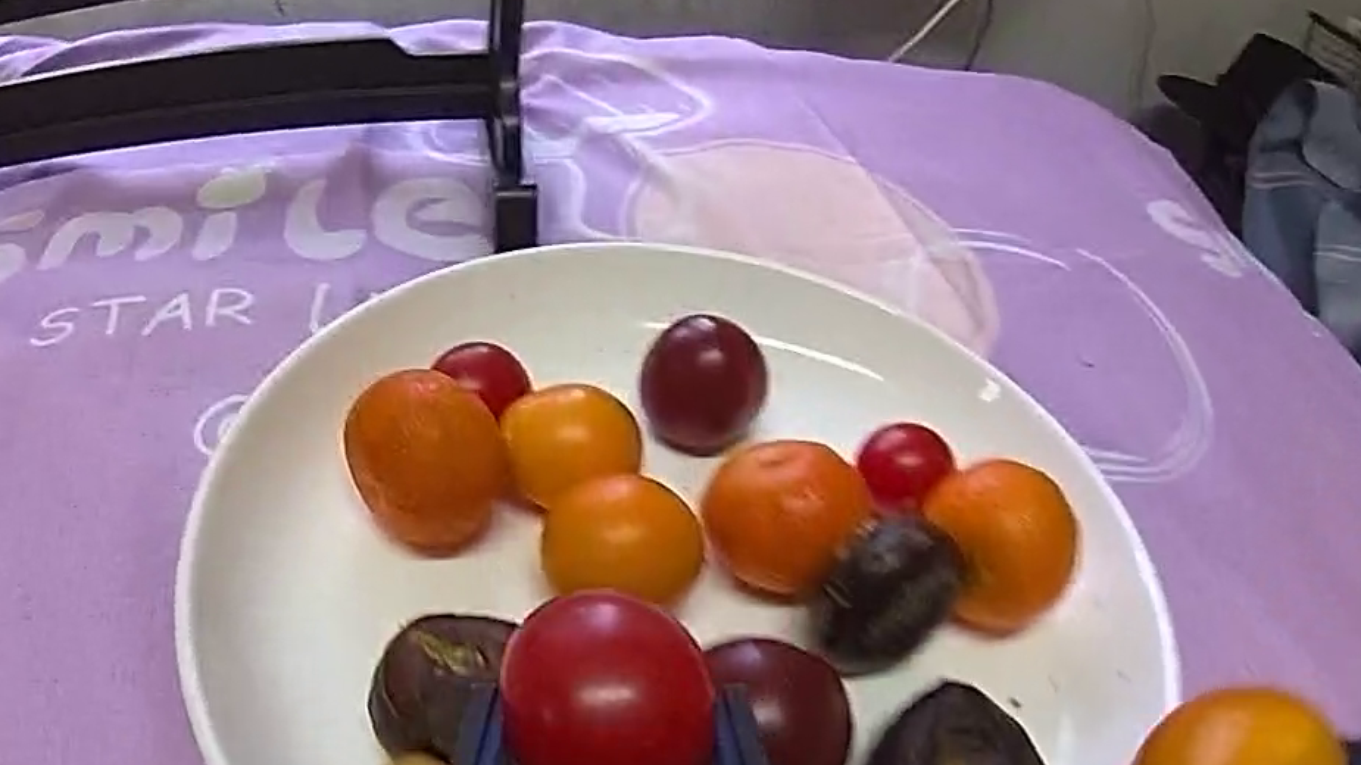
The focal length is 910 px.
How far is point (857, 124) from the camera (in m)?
0.434
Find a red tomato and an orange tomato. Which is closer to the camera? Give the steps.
Red tomato: at (605, 683), depth ≈ 10.8 cm
Orange tomato: at (417, 437), depth ≈ 21.2 cm
Depths: 10.8 < 21.2
Closer: red tomato
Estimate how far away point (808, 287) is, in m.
0.299
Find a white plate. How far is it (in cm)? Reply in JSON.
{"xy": [295, 590], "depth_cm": 21.5}
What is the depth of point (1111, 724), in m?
0.202
